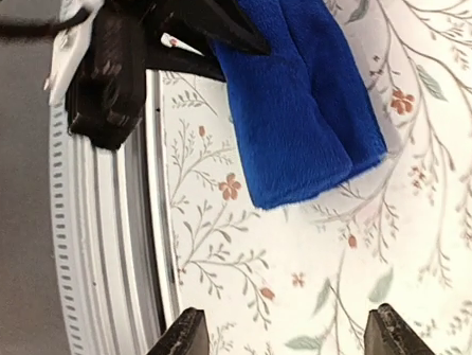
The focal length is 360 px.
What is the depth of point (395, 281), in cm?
20.3
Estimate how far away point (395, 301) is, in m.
0.202
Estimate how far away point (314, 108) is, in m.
0.198
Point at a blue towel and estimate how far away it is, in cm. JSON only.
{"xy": [305, 140], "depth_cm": 18.5}
